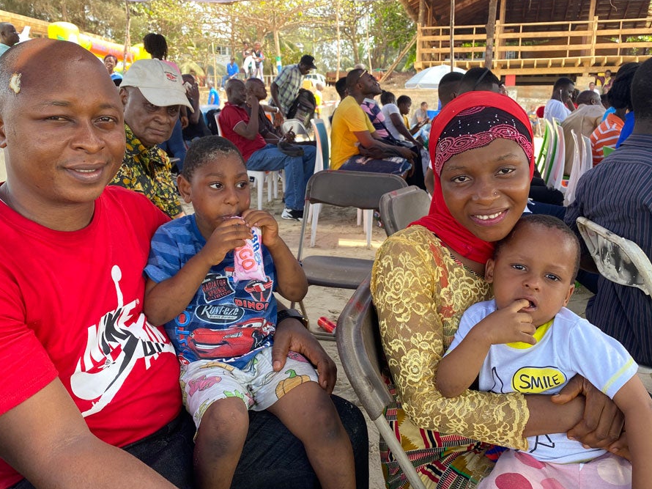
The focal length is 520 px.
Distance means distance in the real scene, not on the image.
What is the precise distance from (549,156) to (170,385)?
6.04 metres

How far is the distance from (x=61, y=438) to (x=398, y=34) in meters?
28.9

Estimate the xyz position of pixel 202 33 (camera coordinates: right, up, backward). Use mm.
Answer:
(-6913, 11813, -29041)

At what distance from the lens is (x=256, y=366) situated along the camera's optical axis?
1.77 metres

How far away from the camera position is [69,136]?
126cm

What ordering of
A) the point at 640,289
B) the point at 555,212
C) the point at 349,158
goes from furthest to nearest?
the point at 349,158, the point at 555,212, the point at 640,289

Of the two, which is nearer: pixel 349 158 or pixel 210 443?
pixel 210 443

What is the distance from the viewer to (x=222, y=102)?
72.4 ft

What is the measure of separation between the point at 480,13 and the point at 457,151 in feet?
72.8

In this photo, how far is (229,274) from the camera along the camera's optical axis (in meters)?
1.83

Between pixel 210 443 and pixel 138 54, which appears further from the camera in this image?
pixel 138 54

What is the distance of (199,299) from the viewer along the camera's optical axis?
1782mm

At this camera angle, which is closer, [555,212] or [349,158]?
[555,212]

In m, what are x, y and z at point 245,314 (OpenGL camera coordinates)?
(-0.28, -0.25, -1.81)

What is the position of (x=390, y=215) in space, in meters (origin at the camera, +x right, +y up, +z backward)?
(0.30, 0.14, -2.47)

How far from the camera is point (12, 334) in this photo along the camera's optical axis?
3.60 feet

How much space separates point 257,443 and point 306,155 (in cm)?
633

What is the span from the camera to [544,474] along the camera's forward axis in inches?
54.0

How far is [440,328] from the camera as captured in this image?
1.54m

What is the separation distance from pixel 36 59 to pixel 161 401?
3.21 feet

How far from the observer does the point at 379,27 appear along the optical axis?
92.1 ft

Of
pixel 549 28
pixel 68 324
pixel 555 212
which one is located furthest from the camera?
pixel 549 28

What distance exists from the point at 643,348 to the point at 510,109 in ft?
5.34
